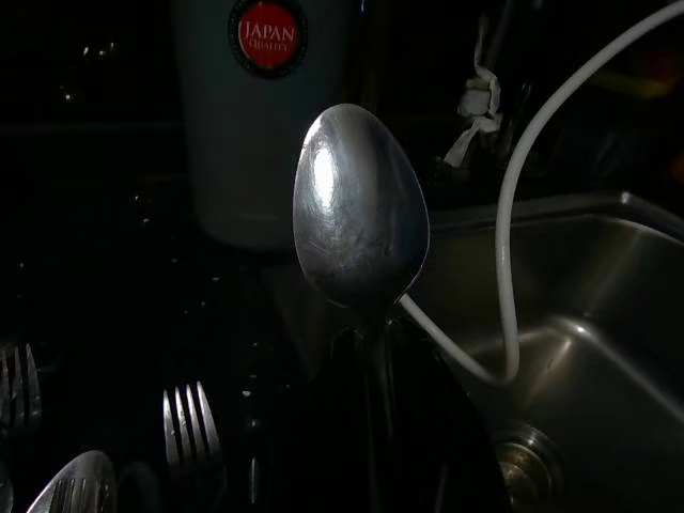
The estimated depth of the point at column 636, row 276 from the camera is 0.543 metres.
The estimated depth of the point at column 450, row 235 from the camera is 0.467 metres.
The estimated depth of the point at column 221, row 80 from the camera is 0.264 metres.
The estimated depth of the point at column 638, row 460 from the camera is 0.491 metres.
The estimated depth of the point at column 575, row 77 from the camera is 0.348 metres.
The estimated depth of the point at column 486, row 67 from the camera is 0.434 metres.
